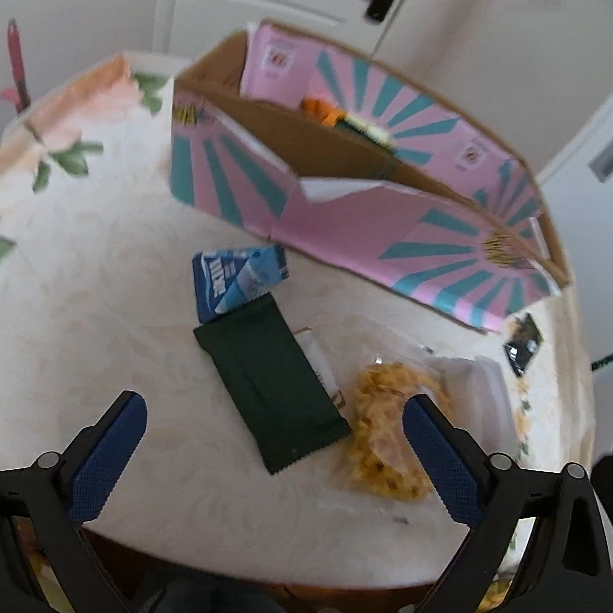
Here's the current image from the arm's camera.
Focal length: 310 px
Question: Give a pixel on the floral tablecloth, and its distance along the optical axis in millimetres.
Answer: (x=23, y=311), 151 mm

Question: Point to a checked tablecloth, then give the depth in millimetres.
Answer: No checked tablecloth in view, so I can't say.

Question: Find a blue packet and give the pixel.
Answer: (x=233, y=278)

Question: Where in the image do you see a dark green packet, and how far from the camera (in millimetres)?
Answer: (x=274, y=390), 165 mm

